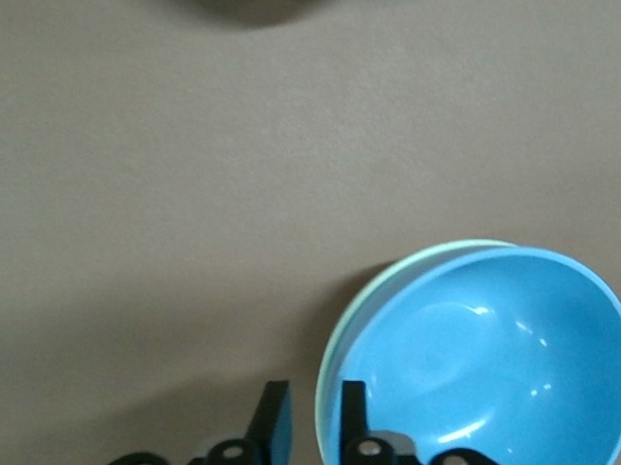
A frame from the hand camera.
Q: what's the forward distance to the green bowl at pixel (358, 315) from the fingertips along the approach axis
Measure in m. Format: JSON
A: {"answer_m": 0.04}
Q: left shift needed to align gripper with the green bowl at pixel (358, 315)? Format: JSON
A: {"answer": false}
